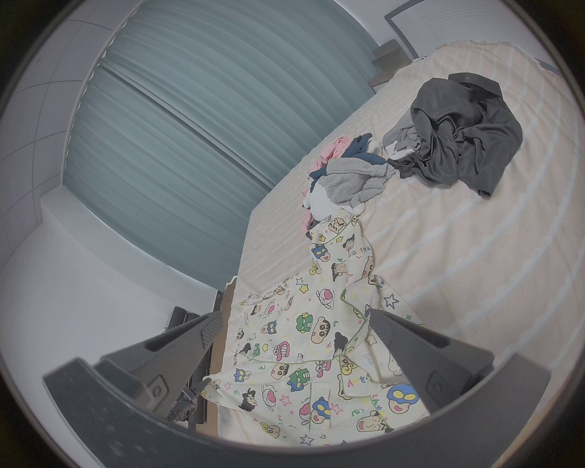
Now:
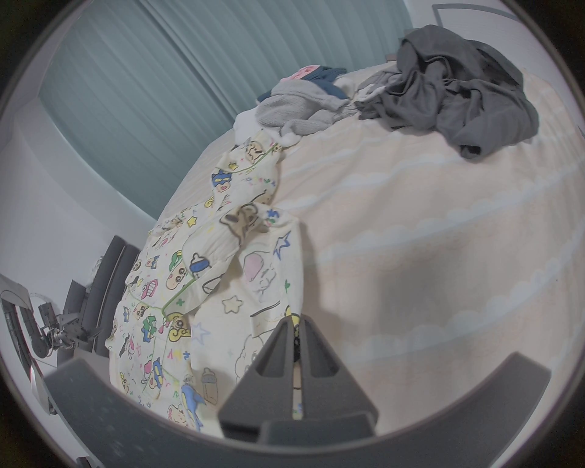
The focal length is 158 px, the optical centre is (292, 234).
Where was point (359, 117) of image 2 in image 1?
[400, 176]
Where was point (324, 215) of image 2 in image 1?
[419, 263]
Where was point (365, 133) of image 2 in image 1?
[414, 193]
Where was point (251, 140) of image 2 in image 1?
[333, 217]
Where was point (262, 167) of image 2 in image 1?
[352, 236]
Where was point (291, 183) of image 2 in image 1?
[383, 245]
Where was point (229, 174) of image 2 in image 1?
[322, 245]
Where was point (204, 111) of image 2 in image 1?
[238, 183]
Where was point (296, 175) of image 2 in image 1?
[383, 238]
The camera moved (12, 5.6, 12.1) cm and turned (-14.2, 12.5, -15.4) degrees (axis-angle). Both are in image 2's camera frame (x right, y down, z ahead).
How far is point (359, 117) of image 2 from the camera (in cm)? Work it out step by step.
In image 1: (400, 176)
Lens distortion: too large to triangulate
Depth: about 24.6 cm
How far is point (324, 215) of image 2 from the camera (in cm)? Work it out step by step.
In image 1: (419, 263)
Lens distortion: too large to triangulate
Depth: about 15.7 cm
